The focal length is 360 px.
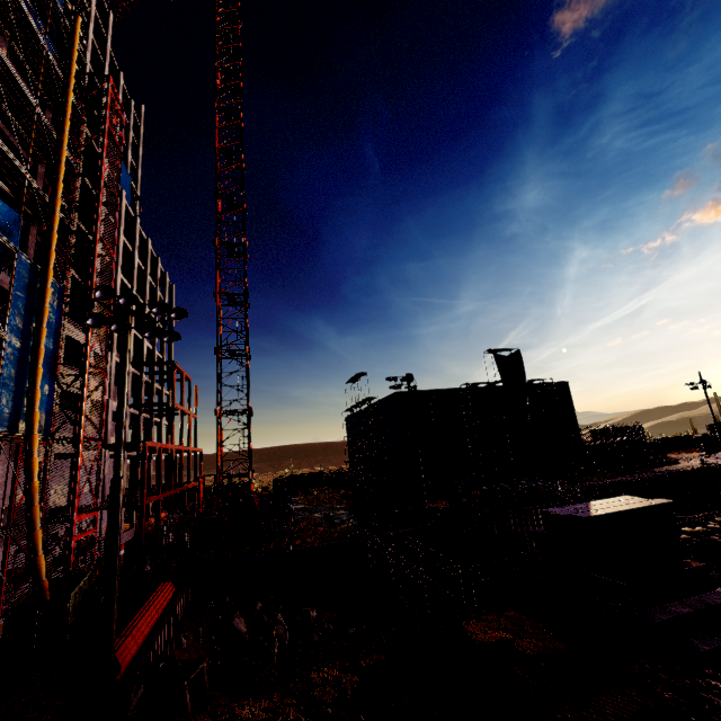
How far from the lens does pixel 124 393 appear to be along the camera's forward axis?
1136 centimetres

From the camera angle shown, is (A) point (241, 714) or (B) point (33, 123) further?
(B) point (33, 123)

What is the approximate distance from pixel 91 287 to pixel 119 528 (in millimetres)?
16028

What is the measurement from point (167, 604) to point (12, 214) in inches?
734

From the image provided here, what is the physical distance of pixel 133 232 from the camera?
122 feet

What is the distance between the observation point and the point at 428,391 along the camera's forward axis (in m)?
42.1

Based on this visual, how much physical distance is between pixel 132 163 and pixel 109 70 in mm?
10459

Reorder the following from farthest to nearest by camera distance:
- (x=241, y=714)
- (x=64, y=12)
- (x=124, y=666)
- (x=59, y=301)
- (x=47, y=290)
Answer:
(x=64, y=12) → (x=59, y=301) → (x=47, y=290) → (x=124, y=666) → (x=241, y=714)

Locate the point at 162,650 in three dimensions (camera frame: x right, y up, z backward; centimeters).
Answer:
(-790, -1159, -1440)

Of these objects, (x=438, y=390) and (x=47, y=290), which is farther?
(x=438, y=390)

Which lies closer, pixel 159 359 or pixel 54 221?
pixel 54 221

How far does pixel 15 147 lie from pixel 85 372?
502 inches

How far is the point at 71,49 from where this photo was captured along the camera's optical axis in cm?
2072

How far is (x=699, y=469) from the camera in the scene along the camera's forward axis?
140 feet

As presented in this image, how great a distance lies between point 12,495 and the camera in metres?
17.4

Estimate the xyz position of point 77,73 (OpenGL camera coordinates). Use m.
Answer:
(-18.74, 18.96, -23.84)

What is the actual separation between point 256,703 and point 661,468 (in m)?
52.4

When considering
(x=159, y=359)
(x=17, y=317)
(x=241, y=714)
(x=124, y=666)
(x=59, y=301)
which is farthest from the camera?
(x=159, y=359)

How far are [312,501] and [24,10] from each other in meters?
44.5

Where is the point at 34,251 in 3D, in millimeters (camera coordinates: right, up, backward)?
(-18037, 6012, -19938)

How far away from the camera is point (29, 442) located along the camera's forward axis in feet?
51.0

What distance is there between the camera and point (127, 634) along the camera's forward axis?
12.0 meters

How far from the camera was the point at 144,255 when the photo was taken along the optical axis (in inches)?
1609
